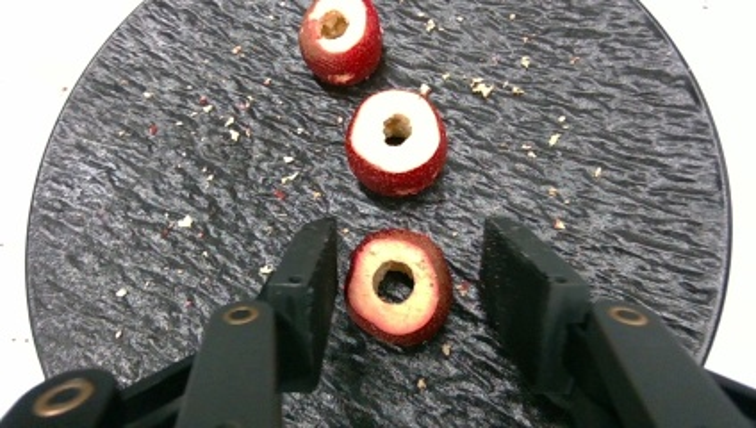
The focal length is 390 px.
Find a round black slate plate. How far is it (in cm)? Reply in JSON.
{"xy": [161, 179], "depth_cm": 13.7}
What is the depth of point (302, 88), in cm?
14.1
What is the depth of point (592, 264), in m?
0.107
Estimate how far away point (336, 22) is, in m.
0.127
